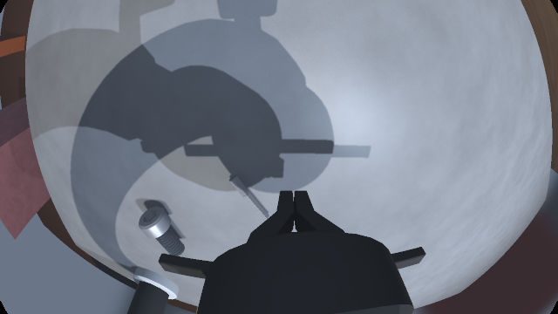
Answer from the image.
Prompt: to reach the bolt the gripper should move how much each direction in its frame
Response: The fingertips need to go 11.4 cm left, 4.1 cm down and 0.3 cm forward.

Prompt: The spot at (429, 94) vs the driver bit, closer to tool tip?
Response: The driver bit — that one's closer.

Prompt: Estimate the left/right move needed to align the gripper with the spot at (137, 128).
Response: About 11.8 cm left, I think.

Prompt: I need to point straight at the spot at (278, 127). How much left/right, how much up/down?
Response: 0.9 cm left and 3.9 cm up, then it's aligned.

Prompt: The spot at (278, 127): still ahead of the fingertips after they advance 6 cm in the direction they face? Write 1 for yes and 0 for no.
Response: 0

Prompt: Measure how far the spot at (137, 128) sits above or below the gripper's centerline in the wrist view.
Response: Roughly 4.3 cm up.

